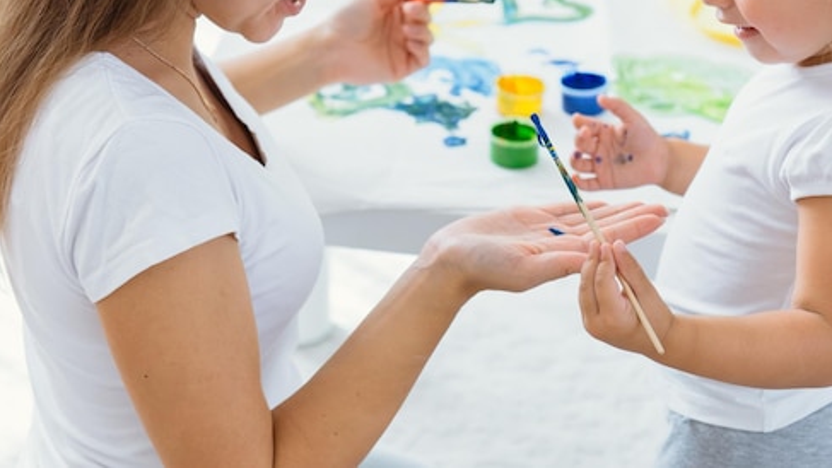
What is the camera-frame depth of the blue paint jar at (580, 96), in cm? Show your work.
Edges: (560, 83), (607, 83)
Actual size across the view ≈ 5.9 cm
Size in pixels = 607 − 560 = 47 px
Focal length ≈ 1390 px
Depth = focal length × actual size / size in pixels = 1390 × 5.9 / 47 = 174.5 cm
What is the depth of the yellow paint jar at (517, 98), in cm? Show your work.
Edges: (495, 92), (544, 92)
Actual size across the view ≈ 5.9 cm
Size in pixels = 544 − 495 = 49 px
Depth = focal length × actual size / size in pixels = 1390 × 5.9 / 49 = 167.4 cm
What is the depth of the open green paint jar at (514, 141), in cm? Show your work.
Edges: (514, 119), (514, 169)
Actual size across the view ≈ 5.7 cm
Size in pixels = 169 − 119 = 50 px
Depth = focal length × actual size / size in pixels = 1390 × 5.7 / 50 = 158.5 cm
